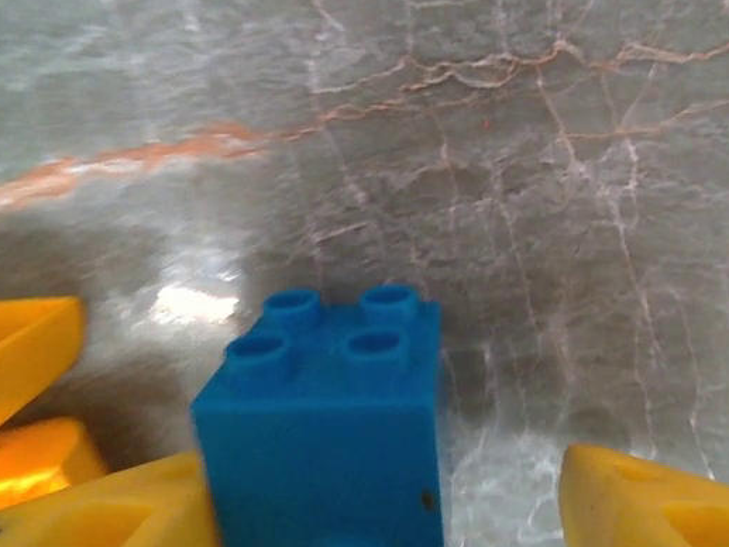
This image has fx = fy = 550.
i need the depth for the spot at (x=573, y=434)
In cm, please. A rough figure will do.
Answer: 10
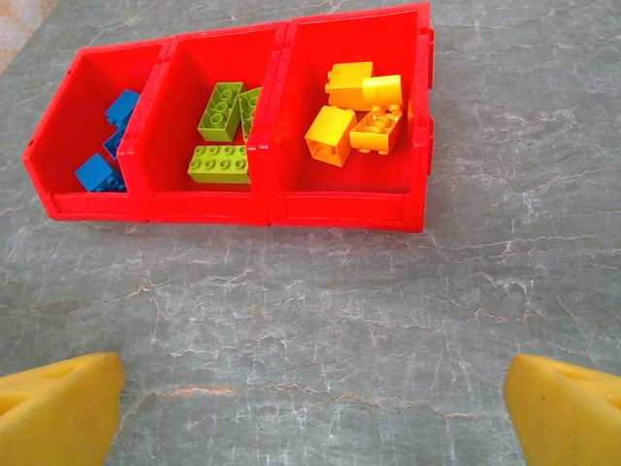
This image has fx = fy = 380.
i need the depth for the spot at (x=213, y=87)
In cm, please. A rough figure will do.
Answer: 41
